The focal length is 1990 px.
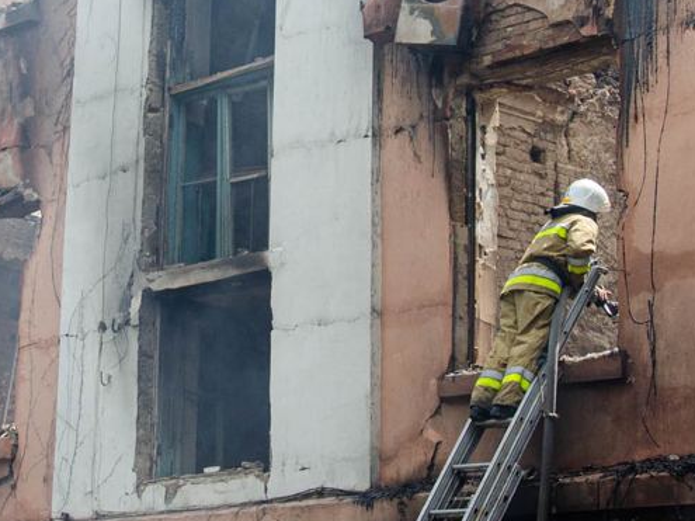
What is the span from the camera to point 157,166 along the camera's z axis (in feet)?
48.4

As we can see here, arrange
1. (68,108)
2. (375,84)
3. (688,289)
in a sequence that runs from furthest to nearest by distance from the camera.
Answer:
1. (68,108)
2. (375,84)
3. (688,289)

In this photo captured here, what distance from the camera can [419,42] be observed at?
1244 cm

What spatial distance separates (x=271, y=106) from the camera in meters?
14.0

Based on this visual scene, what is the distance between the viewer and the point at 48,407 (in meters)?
15.0

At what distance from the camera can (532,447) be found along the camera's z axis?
11363 millimetres

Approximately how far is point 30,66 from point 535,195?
4969mm

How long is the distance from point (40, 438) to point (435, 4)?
484 cm

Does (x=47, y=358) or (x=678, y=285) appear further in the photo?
(x=47, y=358)

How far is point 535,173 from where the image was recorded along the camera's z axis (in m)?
13.0

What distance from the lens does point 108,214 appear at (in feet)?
48.8

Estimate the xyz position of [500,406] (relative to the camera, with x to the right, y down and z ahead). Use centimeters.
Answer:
(83, 79, 1106)

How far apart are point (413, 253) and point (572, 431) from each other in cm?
175

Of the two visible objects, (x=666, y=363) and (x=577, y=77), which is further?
(x=577, y=77)

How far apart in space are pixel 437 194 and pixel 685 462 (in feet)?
8.53

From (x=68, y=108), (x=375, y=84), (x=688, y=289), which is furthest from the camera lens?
(x=68, y=108)

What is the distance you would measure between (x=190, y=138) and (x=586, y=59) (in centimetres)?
381

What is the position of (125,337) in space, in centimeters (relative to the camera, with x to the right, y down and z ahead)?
(-162, 57, 1450)

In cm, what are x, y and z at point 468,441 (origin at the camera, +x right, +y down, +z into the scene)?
(66, 99, 1116)

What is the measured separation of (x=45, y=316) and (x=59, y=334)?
0.27 metres

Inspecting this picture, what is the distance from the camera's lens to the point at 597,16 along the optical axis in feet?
38.8

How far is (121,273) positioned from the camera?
48.1 ft

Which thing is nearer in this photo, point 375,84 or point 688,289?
point 688,289
